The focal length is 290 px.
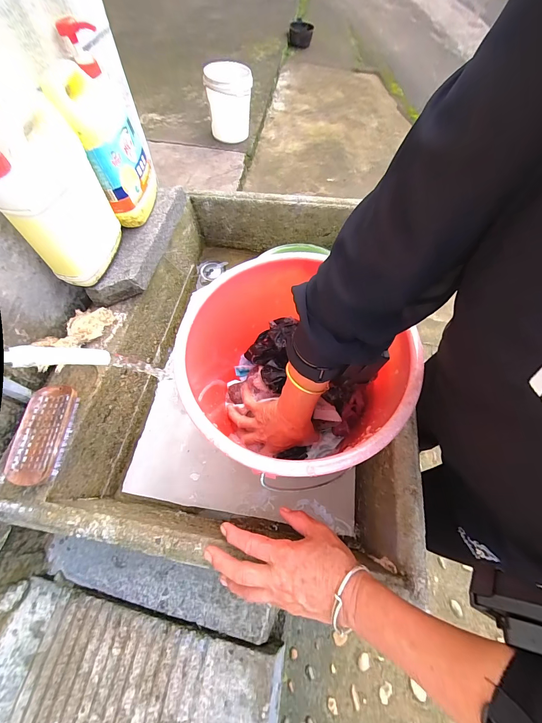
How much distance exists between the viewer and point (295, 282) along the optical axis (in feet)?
1.534

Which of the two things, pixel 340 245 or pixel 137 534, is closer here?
pixel 340 245

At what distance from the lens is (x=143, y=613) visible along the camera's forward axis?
0.414 meters

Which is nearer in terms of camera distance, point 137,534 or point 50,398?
point 137,534

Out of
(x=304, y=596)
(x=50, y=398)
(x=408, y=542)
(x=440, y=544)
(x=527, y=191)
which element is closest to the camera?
(x=527, y=191)

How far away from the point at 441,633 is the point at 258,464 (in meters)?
0.193

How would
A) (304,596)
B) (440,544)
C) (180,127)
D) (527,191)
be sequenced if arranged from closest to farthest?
(527,191)
(304,596)
(440,544)
(180,127)

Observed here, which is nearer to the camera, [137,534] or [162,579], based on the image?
[137,534]

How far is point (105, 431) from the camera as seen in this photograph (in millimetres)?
489

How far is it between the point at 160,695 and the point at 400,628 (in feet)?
1.036

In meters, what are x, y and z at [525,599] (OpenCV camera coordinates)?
(0.189, 0.175, 0.233)

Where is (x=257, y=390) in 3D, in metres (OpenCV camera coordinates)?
(-0.023, 0.046, 0.507)

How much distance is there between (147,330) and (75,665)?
48.6cm

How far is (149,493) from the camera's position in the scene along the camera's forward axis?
0.528 metres

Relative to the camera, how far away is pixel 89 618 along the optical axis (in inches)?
16.58

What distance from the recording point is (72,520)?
376 millimetres

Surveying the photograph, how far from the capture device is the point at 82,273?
0.445 m

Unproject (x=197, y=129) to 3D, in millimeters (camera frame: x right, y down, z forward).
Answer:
(-582, -1830, 2191)

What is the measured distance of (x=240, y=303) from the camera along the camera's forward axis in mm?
475

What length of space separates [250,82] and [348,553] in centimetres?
280.9

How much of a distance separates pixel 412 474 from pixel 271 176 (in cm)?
217.7

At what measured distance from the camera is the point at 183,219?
659mm

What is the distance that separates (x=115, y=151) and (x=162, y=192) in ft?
0.523
